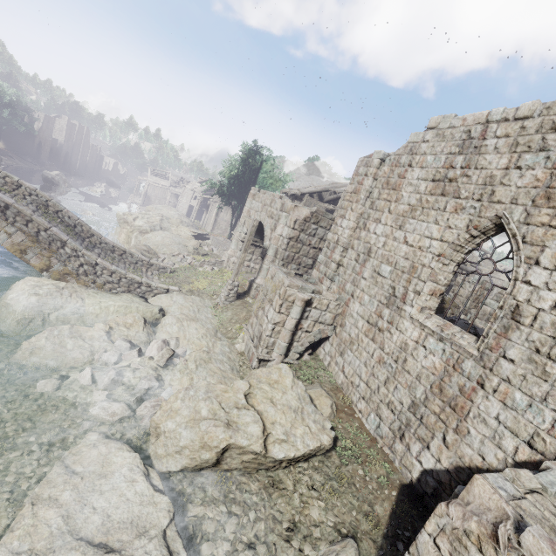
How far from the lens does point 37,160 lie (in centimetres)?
6149

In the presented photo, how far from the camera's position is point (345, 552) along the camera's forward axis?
17.9ft

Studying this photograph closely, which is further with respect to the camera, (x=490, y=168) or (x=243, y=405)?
(x=490, y=168)

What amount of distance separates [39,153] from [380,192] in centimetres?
8193

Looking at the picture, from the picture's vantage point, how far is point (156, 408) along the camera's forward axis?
8101 mm

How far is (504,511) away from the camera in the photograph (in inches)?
139

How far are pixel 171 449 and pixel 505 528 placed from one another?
20.1ft

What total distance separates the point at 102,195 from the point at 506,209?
2733 inches

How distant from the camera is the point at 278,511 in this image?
619cm

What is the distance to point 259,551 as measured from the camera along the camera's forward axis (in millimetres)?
5452

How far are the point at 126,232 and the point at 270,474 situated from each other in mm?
27489

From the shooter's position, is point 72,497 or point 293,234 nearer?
point 72,497

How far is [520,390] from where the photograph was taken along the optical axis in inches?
226

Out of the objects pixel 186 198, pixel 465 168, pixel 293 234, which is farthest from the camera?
pixel 186 198

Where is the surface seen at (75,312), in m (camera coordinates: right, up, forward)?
(-8.59, -1.48, 11.83)

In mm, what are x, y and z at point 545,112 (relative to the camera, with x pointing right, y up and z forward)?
(6229, 3868, 6521)

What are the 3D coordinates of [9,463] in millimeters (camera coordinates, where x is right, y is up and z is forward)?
(-6002, -4131, 6230)

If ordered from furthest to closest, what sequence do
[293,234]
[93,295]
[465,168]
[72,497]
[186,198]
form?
[186,198] → [293,234] → [93,295] → [465,168] → [72,497]

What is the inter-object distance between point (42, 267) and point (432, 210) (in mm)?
15740

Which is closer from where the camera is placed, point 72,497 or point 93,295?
point 72,497

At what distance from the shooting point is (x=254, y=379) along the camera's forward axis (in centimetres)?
740

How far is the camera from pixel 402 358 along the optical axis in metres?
8.23

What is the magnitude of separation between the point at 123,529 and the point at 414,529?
238 inches
